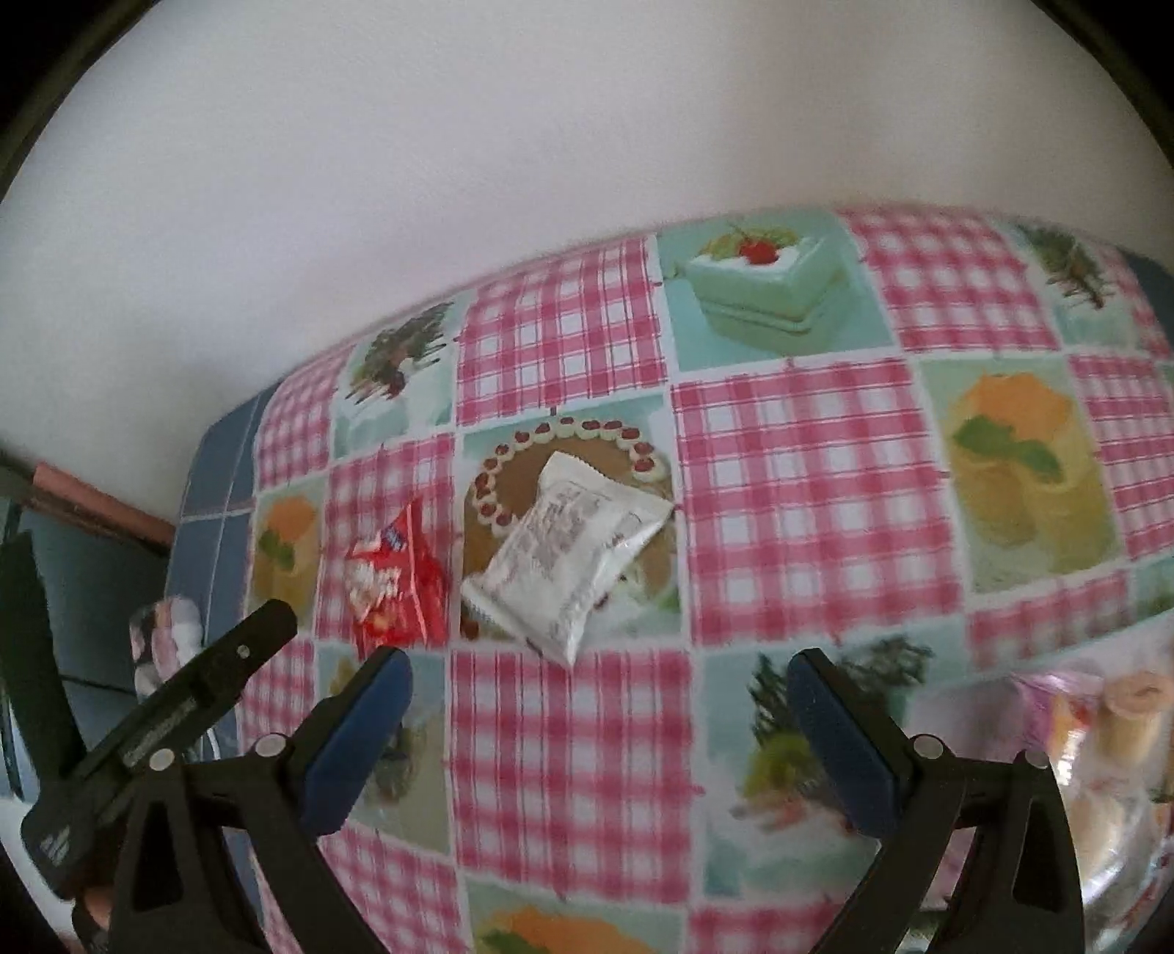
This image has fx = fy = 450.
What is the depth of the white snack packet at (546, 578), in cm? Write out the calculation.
Actual size ≈ 8.4 cm
Edge pixels: (510, 634), (611, 480)
Size in the image = sqrt((611 - 510)^2 + (634 - 480)^2) = 184 px
Depth = focal length * actual size / size in the image = 450 * 8.4 / 184 = 20.5 cm
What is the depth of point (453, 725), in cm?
20.5
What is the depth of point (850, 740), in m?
0.069
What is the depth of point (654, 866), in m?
0.153
